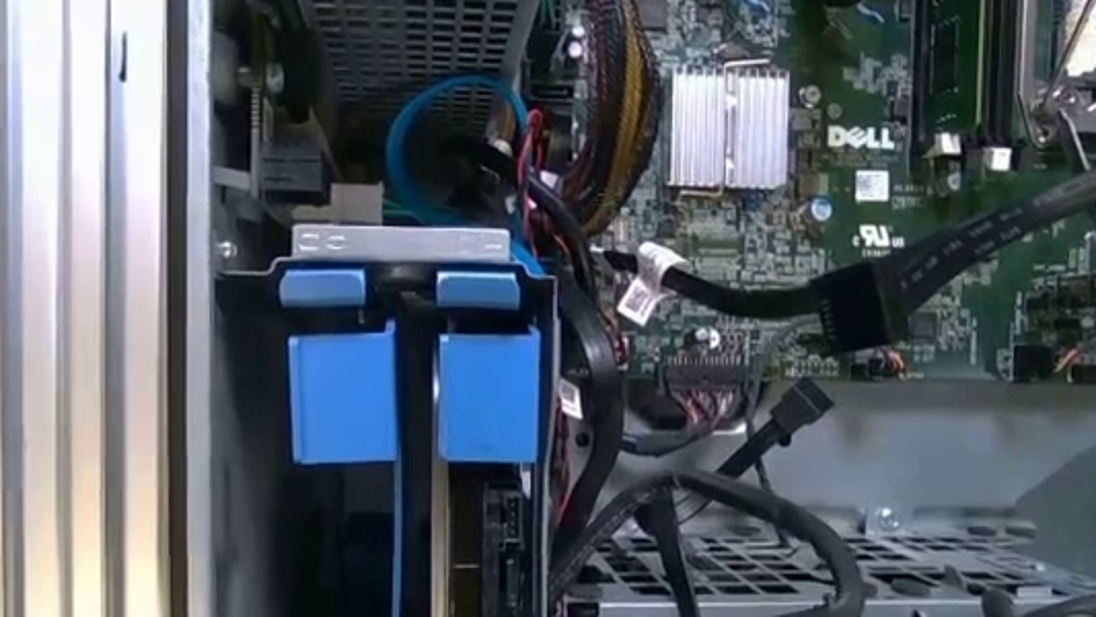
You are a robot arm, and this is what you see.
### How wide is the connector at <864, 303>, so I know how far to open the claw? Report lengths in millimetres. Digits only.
14

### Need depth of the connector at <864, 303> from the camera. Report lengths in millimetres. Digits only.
130

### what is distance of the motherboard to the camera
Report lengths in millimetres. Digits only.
303

